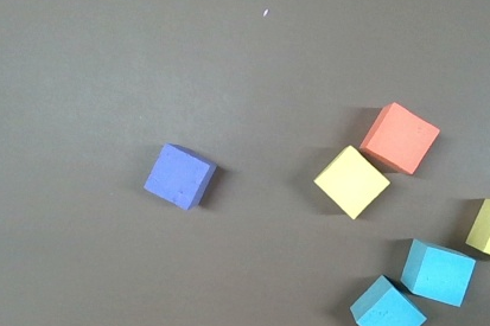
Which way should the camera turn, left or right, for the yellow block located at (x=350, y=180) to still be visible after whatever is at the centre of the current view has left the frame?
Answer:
Right.
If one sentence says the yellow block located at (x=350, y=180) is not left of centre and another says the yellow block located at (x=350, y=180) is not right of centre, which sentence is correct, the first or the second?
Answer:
The first.
